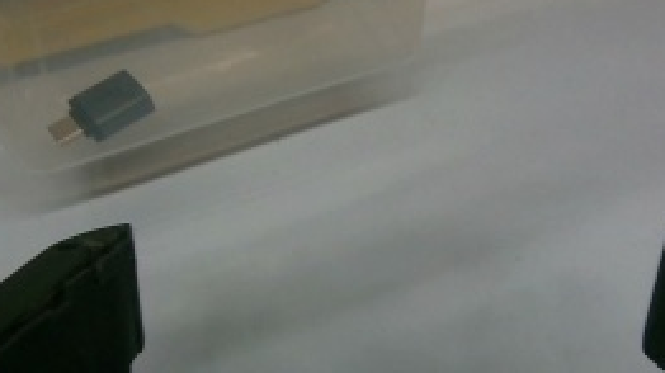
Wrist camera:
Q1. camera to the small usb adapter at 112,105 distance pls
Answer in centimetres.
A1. 14.5

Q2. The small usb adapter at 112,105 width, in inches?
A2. 0.5

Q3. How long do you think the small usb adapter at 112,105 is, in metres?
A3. 0.027

